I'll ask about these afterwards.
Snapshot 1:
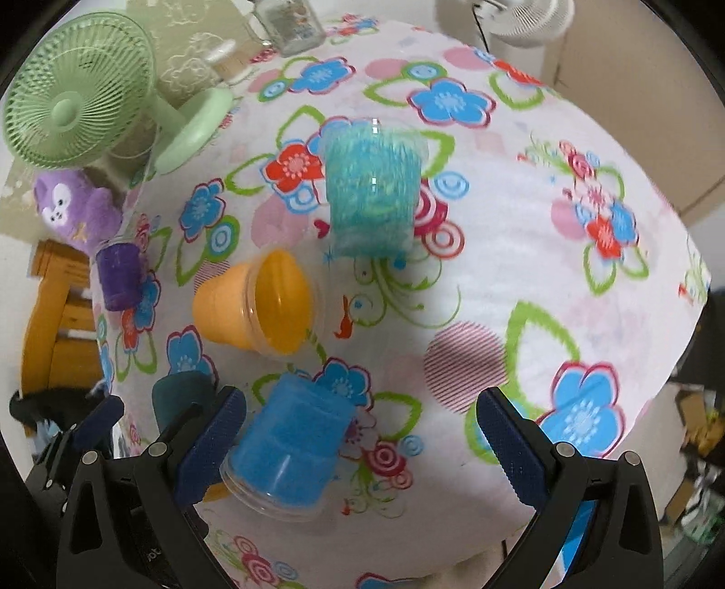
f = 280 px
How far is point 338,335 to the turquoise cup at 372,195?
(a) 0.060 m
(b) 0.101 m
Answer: (b)
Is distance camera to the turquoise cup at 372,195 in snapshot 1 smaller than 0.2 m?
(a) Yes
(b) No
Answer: (a)
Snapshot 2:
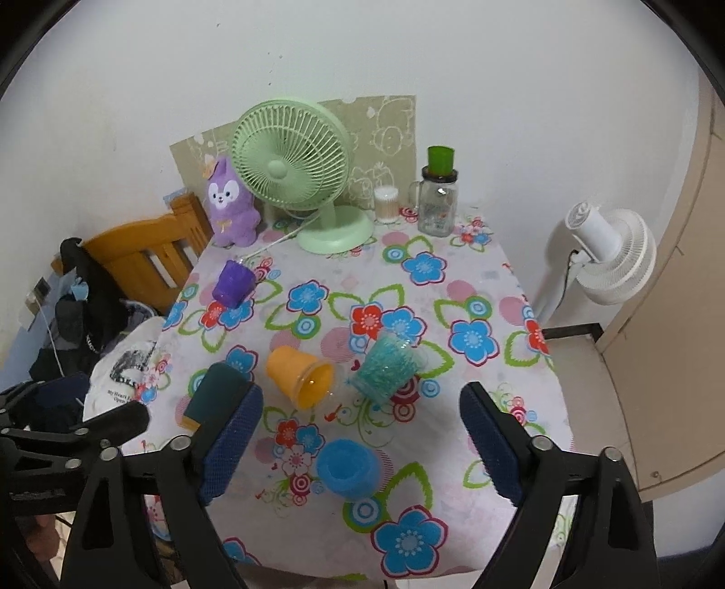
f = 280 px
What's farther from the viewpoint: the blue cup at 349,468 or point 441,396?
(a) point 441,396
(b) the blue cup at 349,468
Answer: (a)
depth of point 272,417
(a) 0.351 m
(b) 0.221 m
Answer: (a)
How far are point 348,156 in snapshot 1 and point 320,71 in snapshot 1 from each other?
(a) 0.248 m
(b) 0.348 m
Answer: (a)
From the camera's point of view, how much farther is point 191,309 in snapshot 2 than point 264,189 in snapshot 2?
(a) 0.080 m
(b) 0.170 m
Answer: (a)
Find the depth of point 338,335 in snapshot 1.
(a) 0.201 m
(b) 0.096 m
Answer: (a)
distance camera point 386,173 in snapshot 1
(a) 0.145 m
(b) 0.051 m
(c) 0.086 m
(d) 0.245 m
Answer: (a)
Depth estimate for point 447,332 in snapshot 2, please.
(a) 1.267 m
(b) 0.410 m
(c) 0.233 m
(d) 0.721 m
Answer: (b)
